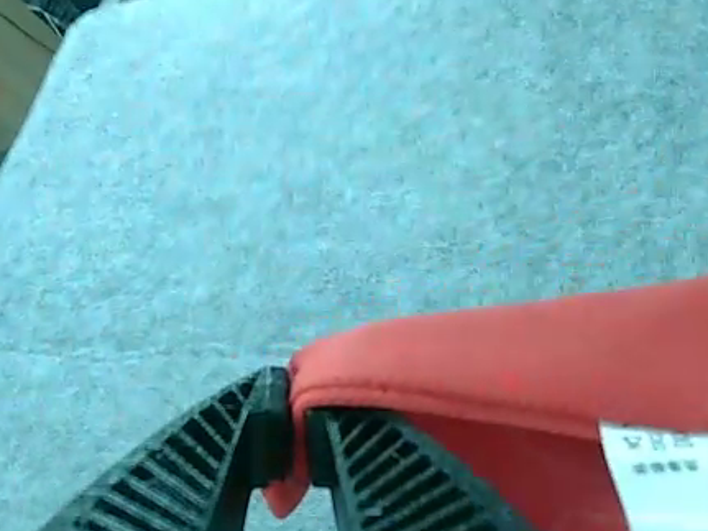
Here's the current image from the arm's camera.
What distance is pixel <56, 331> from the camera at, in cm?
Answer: 40.3 cm
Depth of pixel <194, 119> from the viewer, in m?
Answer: 0.445 m
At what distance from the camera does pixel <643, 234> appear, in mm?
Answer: 278 mm
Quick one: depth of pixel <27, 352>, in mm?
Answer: 405 mm
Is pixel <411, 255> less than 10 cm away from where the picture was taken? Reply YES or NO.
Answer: NO
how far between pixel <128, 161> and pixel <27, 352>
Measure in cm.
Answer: 12.8 cm
